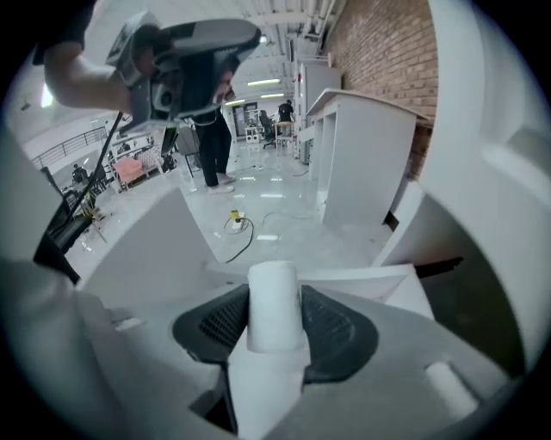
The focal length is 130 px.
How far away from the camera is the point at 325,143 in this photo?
843mm

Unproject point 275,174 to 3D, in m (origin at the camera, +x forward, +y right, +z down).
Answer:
(1.751, -0.021, -0.634)

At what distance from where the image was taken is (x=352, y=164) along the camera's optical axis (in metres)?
0.608

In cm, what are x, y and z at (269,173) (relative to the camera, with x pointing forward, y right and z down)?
(178.1, -11.9, -65.9)

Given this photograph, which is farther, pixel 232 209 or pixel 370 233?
pixel 232 209

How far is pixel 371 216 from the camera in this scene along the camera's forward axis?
78.9cm

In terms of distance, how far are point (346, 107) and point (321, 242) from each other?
0.712 meters

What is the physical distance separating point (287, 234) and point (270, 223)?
15.5 centimetres

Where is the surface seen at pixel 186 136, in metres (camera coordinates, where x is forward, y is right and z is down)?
(1.429, -1.284, -1.180)

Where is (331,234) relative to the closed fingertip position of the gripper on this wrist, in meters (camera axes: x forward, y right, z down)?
(0.680, 0.346, 0.040)

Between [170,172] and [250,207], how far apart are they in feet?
10.513

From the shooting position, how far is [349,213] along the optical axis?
795 mm

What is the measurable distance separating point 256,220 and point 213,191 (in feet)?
2.635

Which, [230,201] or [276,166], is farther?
[276,166]

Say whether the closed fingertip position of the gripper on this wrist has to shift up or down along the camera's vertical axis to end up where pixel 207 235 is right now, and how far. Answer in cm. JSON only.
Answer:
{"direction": "down", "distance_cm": 5.3}

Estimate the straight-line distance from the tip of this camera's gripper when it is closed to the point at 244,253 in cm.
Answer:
63.0

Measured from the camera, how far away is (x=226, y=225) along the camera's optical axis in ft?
2.937

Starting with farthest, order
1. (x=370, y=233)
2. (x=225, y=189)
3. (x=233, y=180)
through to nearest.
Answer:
(x=233, y=180) → (x=225, y=189) → (x=370, y=233)

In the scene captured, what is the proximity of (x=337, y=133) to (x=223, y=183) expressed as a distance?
54.26 inches

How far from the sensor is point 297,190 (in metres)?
1.295

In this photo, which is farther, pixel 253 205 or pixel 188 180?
pixel 188 180

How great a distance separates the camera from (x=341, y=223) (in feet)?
2.782

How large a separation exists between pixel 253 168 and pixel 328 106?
1594 millimetres

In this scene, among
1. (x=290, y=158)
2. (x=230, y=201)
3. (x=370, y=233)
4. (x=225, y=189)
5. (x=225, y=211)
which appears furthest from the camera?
(x=290, y=158)

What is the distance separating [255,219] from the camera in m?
0.936

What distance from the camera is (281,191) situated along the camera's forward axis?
4.264 feet

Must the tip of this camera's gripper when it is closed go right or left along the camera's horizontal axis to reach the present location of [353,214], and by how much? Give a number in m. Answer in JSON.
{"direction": "right", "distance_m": 0.512}
